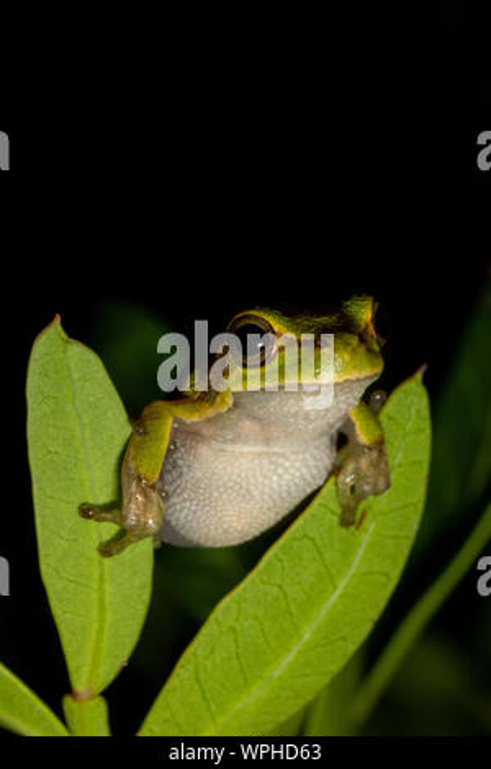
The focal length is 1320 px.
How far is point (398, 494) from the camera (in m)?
0.133
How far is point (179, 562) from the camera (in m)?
0.170
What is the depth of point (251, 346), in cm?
13.7
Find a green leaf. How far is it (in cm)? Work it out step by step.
Pixel: (61, 488)
Opposite edges: (54, 321), (103, 688)
Apparent span = √((103 − 54)² + (688 − 321)²) = 370 px
True span ≈ 3.5 cm
Distance from the camera = focal length × true span ÷ apparent span = 1320 × 3.5 ÷ 370 = 12.5 cm
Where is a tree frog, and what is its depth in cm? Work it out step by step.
Pixel: (257, 440)
Opposite edges: (100, 545), (382, 359)
Apparent span = √((382 − 100)² + (545 − 359)²) = 338 px
True span ≈ 3.8 cm
Distance from the camera = focal length × true span ÷ apparent span = 1320 × 3.8 ÷ 338 = 14.8 cm
